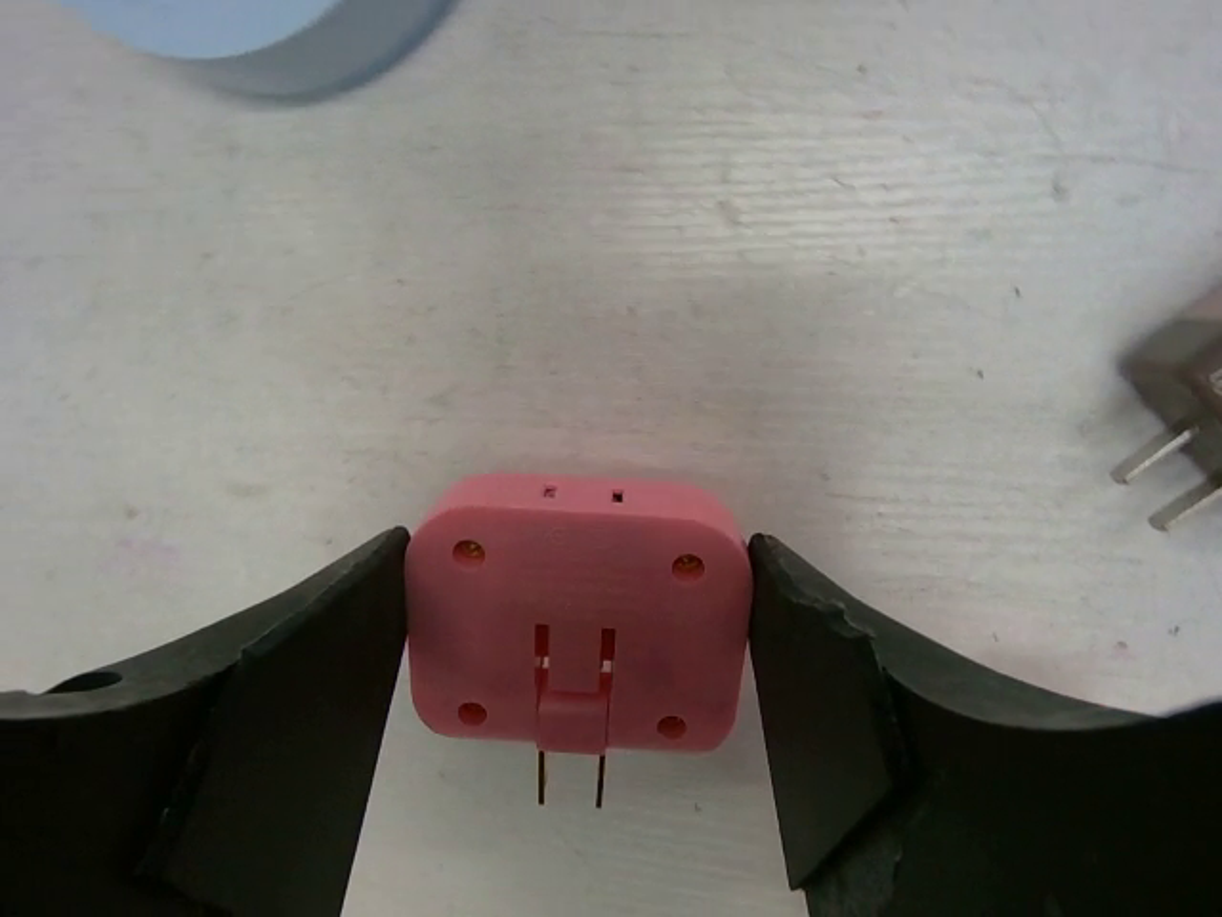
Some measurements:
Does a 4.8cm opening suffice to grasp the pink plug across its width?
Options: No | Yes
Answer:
No
